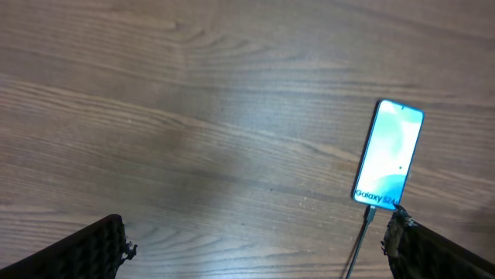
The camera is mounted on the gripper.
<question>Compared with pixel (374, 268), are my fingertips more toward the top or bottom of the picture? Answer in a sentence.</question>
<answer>The fingertips are nearer the top of the picture than pixel (374, 268).</answer>
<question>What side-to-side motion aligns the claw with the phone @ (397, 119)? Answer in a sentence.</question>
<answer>Lining my fingers up with the phone takes a sideways move of 22.3 centimetres right.</answer>
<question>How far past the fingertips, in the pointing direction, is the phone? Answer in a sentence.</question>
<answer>The gripper's remaining advance to be level with the phone is 27.8 centimetres.</answer>
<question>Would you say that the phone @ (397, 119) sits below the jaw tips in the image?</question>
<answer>No.</answer>
